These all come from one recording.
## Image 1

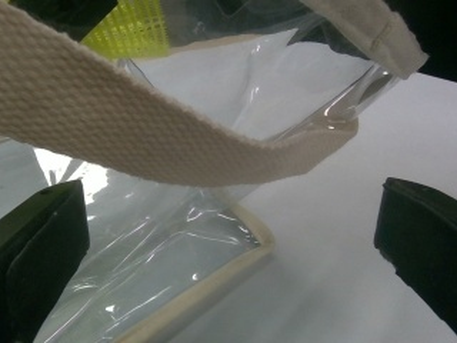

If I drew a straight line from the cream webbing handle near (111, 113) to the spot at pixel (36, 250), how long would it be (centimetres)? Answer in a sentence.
That's roughly 3.3 centimetres.
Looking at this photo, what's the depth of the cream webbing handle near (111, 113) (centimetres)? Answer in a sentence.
It's about 6.0 centimetres away.
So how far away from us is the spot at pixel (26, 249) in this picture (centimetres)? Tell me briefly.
5.7 centimetres, roughly.
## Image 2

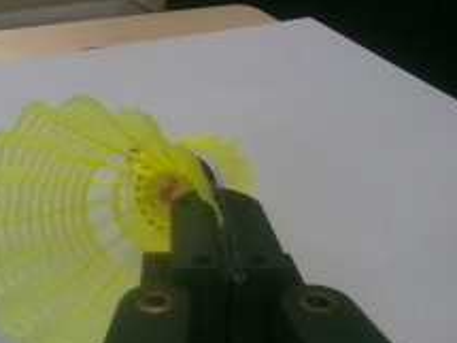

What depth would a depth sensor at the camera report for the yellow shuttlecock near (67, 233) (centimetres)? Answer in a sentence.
It's roughly 14.8 centimetres from the lens.
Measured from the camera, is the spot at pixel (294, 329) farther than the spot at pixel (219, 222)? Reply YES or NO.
NO
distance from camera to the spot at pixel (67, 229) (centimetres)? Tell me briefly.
14.8 centimetres or so.
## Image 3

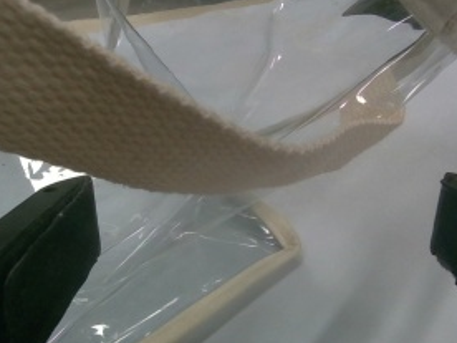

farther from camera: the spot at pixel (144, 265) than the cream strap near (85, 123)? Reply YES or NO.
YES
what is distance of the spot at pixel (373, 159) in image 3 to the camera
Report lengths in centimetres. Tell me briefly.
Around 27.9 centimetres.
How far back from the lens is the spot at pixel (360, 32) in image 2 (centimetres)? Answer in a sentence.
The depth is 81.3 centimetres.
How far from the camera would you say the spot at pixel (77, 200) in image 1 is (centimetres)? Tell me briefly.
Roughly 8.0 centimetres.
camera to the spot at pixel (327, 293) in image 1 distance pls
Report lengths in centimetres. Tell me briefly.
Around 18.9 centimetres.
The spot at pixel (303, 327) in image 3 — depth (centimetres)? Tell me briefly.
Maybe 17.0 centimetres.
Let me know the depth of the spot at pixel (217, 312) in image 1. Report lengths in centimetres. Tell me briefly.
Roughly 17.0 centimetres.
